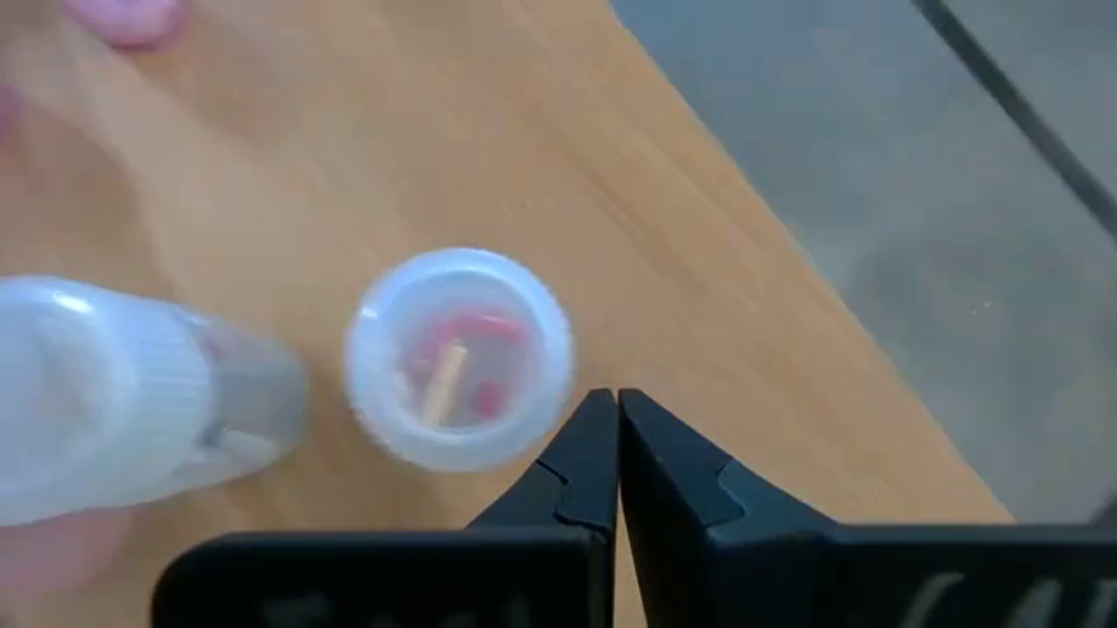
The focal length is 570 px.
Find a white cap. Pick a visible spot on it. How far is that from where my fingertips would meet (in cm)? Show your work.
Where the fingertips would meet: pixel (624, 412), depth ≈ 10.9 cm
White cap: pixel (107, 386), depth ≈ 7.4 cm
Ahead = object depth - fingertip depth = 7.4 - 10.9 = -3.5 cm
Right of the fingertips ≈ -7.2 cm
Down from the fingertips ≈ -0.9 cm
Distance = sqrt(ahead^2 + right^2 + down^2) = sqrt((-3.5)^2 + (-7.2)^2 + (-0.9)^2) = 8.1 cm
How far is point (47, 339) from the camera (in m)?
0.072
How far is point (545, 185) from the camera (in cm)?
14.5
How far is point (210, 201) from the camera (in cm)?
13.4
